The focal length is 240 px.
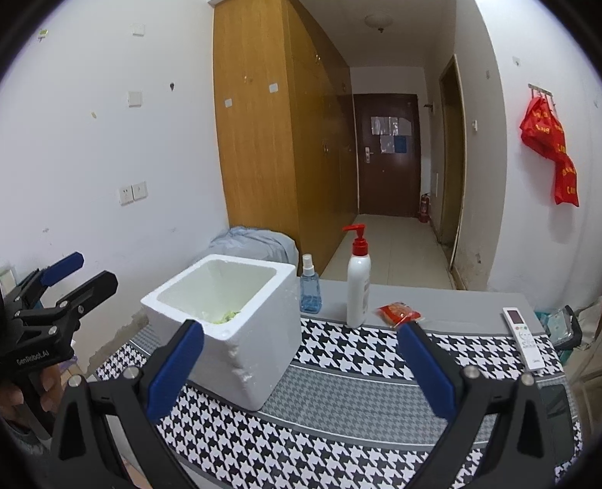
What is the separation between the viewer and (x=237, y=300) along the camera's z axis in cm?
41.1

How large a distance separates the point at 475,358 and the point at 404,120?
3709mm

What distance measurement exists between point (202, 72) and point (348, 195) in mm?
2333

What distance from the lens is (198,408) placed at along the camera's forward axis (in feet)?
0.893

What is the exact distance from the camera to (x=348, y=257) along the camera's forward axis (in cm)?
241.0

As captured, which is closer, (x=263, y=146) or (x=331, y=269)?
(x=263, y=146)

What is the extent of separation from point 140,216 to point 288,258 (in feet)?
3.080

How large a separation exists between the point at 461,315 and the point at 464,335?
6.4cm

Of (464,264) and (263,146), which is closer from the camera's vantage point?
(263,146)

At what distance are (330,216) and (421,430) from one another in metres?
2.139

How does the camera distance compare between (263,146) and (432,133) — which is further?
(432,133)

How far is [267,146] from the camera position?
55.95 inches

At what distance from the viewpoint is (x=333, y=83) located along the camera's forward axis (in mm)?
2131

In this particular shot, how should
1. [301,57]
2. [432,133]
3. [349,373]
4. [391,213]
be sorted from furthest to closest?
[391,213]
[432,133]
[301,57]
[349,373]

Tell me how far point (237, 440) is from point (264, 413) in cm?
6.0

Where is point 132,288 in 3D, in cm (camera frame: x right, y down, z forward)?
(-90.0, 22.6, 100.5)

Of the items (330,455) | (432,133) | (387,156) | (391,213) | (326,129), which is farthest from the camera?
(391,213)

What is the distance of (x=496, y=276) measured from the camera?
3.421 ft

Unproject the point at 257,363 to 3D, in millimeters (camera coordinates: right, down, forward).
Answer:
(-54, 147, 261)

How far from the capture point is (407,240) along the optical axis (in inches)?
106.38

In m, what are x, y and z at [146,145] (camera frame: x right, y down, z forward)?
(-0.840, -0.554, 1.000)

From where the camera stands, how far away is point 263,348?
274 mm

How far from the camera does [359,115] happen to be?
128.96 inches
